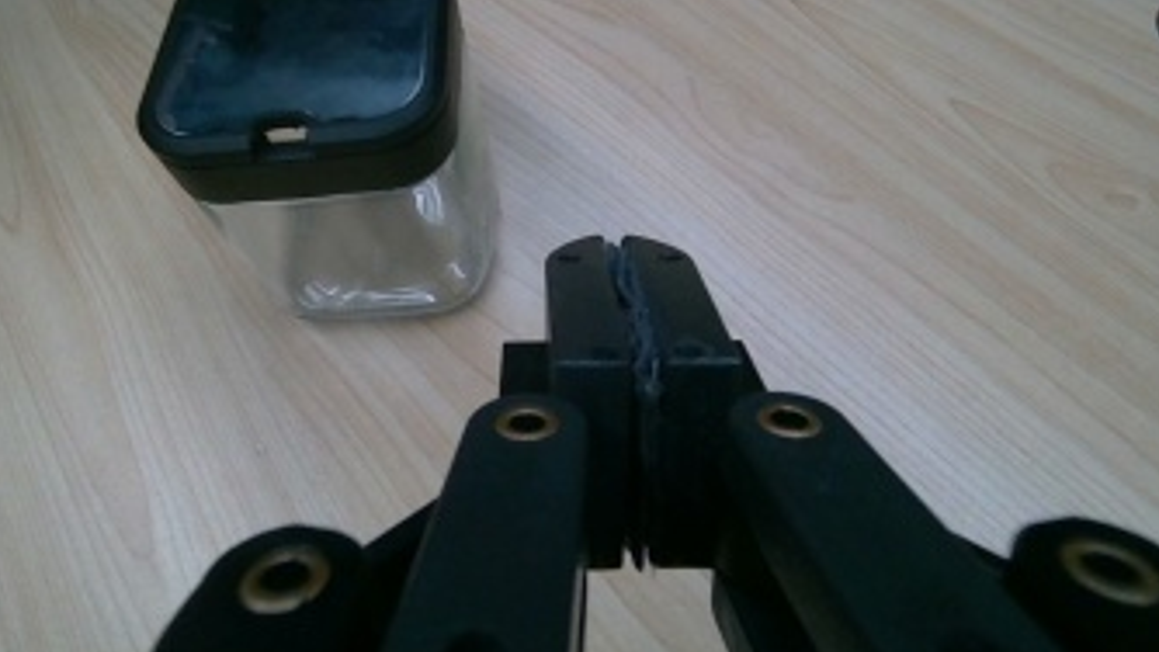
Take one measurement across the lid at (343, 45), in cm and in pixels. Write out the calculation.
Real span ~ 7.5 cm
Endpoints: (155, 63), (459, 35)
Span in pixels = sqrt((459 - 155)**2 + (63 - 35)**2) = 305 px
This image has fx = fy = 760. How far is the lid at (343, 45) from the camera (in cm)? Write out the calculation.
Depth = focal length * real span / span in pixels = 760 * 7.5 / 305 = 18.7 cm
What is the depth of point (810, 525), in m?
0.06
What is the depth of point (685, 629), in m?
0.19
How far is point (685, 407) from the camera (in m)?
0.08
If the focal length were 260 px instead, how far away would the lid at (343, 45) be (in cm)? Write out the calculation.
Depth = focal length * real span / span in pixels = 260 * 7.5 / 305 = 6.4 cm
